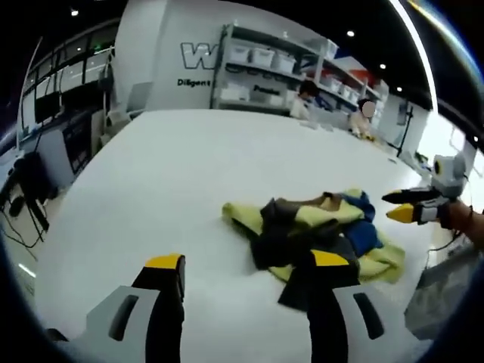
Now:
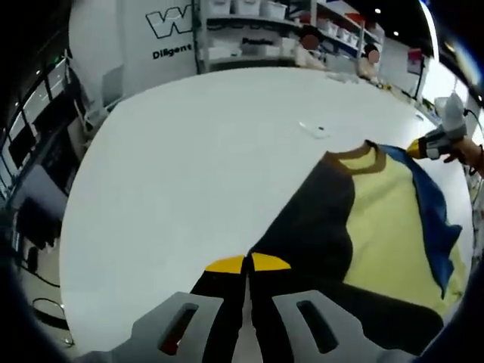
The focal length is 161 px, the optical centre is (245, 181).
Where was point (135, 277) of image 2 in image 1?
[138, 166]
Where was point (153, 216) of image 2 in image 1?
[156, 154]
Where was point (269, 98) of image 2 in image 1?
[236, 129]
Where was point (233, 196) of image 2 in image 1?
[190, 153]
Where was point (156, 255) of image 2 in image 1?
[152, 162]
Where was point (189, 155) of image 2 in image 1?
[180, 141]
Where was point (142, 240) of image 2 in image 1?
[148, 158]
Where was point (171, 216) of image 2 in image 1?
[163, 154]
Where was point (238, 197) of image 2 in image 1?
[192, 154]
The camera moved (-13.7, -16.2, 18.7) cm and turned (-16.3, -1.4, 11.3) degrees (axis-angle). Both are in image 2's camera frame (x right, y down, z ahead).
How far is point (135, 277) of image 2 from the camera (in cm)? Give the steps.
Match in image 1: (138, 166)
Lens distortion: too large to triangulate
Depth by eye ≈ 10.5 cm
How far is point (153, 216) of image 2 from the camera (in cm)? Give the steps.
Match in image 1: (156, 154)
Lens distortion: too large to triangulate
Depth by eye ≈ 15.1 cm
